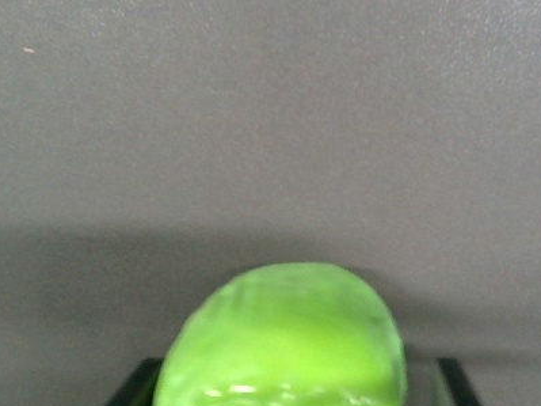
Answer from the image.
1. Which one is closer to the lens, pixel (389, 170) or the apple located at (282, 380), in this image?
The closer one is the apple located at (282, 380).
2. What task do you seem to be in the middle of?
I seem to be grasping or holding a rounded green object with my gripper.
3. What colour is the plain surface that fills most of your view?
Grey.
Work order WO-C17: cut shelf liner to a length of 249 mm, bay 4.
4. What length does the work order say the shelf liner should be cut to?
The shelf liner should be cut to 249 mm.
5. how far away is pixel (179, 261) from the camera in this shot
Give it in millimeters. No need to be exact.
Its depth is about 185mm.
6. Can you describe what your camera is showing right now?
A shiny, rounded bright green object sits at the bottom of the view between two dark gripper tips, with a plain grey surface behind it.
